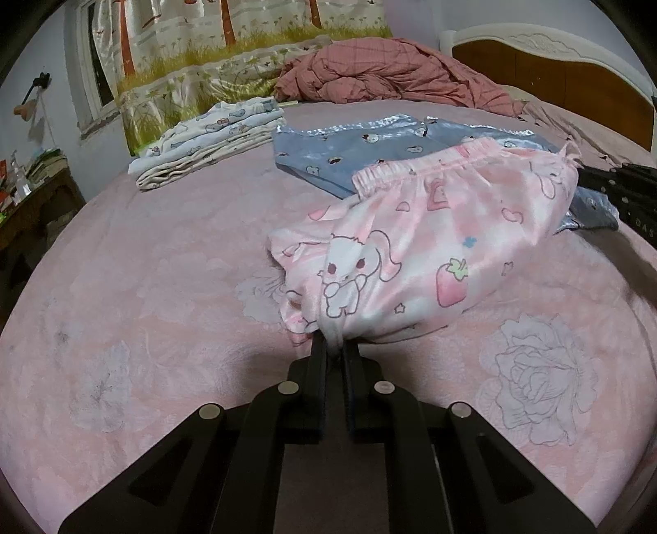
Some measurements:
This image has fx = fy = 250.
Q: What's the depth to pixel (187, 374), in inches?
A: 4.3
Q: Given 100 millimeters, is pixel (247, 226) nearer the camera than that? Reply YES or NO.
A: NO
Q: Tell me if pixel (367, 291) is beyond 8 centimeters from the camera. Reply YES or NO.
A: YES
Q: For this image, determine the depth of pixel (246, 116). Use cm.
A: 41.4
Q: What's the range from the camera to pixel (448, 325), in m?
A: 0.113
